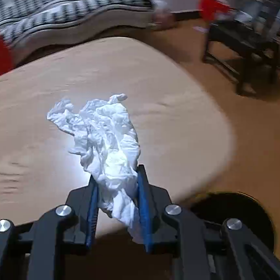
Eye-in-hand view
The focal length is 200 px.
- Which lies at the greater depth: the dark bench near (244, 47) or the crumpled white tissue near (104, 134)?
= dark bench
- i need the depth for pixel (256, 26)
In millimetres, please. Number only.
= 942
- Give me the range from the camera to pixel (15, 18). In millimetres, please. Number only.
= 1071
